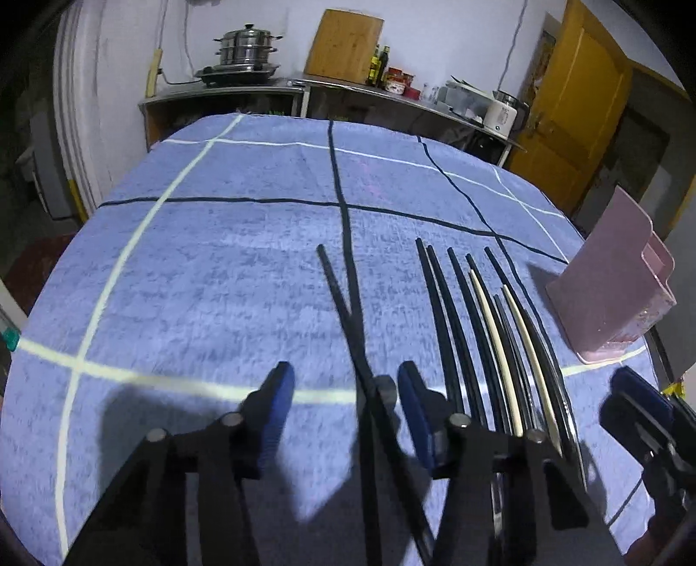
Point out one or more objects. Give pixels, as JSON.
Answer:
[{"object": "yellow wooden door", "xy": [570, 100]}]

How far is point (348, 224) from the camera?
206 mm

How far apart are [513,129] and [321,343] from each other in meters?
1.46

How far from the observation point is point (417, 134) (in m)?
1.27

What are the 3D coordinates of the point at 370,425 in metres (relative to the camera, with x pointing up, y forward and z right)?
(-0.059, 0.116, 0.012)

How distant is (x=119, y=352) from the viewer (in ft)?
0.34

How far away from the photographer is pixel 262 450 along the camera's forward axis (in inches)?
2.66

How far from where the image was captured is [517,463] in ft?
0.18

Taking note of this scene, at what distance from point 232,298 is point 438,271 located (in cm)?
14.6

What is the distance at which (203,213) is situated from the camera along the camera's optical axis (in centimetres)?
18.2

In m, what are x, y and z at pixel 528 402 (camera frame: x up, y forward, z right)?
(-0.068, 0.135, 0.121)

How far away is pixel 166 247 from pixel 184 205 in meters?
0.05

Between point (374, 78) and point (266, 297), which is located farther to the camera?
point (374, 78)

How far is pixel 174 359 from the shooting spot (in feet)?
0.37

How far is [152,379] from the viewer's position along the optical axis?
0.337 ft

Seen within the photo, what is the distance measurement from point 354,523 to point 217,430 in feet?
0.23

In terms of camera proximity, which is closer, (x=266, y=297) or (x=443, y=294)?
(x=266, y=297)

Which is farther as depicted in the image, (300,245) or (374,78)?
(374,78)
